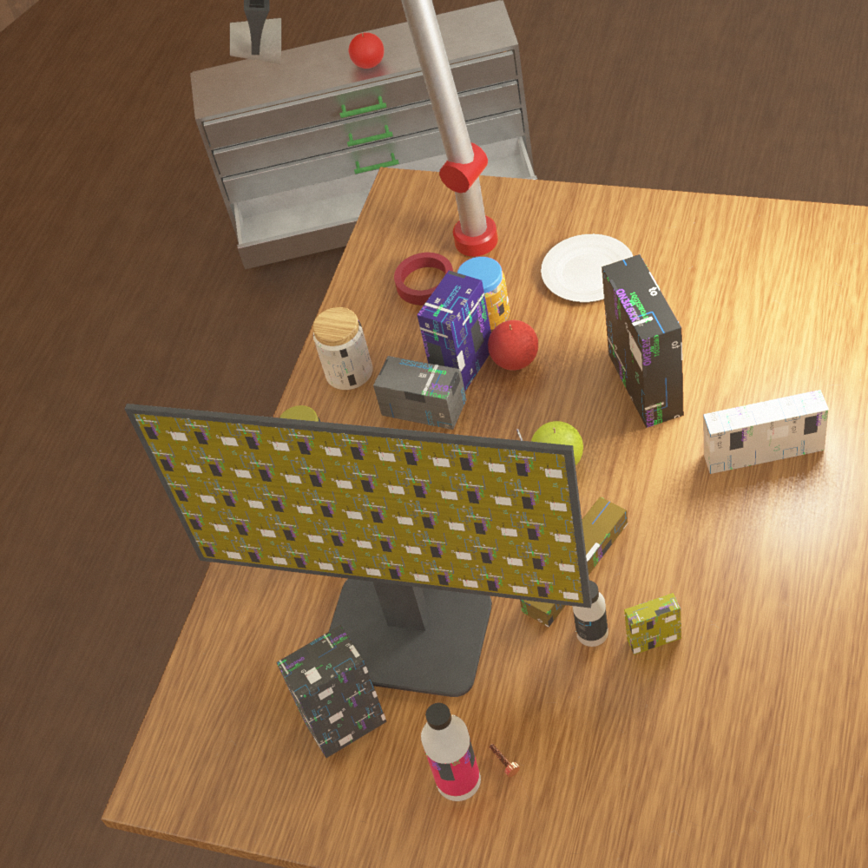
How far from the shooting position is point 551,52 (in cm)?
376.1

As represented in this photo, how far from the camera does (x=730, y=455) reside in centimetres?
210.9

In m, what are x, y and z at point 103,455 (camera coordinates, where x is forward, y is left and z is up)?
(3.146, 0.710, -0.046)

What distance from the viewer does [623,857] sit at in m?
1.805

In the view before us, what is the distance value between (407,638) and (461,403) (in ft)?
1.366

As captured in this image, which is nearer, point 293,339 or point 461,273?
point 461,273

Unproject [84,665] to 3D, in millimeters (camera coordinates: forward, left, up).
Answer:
(2824, 674, -446)

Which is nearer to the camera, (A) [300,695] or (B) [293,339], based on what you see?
(A) [300,695]

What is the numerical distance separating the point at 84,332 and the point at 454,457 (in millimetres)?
1927

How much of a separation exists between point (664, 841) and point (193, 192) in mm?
2304

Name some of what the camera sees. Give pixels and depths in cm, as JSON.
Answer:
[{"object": "box", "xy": [457, 325], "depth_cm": 219.8}]

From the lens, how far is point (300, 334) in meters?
3.279

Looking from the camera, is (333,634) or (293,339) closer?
(333,634)

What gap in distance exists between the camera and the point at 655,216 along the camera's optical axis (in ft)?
8.131

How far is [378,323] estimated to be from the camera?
2421 mm

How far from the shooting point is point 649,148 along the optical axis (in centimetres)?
348.4

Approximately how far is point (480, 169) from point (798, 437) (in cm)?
67.5

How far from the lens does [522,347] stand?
2262 mm
